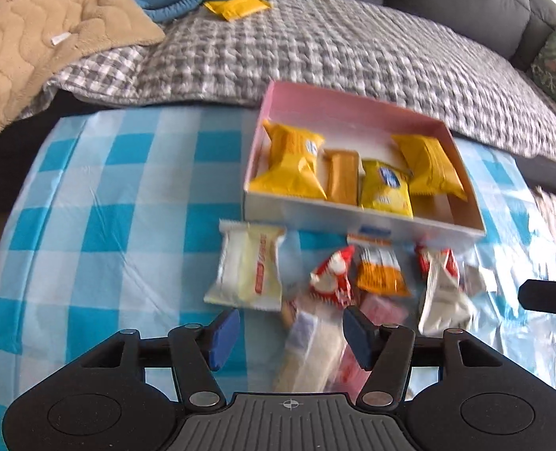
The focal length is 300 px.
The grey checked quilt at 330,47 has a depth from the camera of 40.2 centimetres.
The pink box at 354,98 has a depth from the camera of 36.9 centimetres.
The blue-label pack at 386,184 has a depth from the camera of 29.9 centimetres.
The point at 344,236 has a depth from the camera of 29.4 centimetres.
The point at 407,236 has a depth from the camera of 28.0 centimetres.
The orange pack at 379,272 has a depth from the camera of 24.7 centimetres.
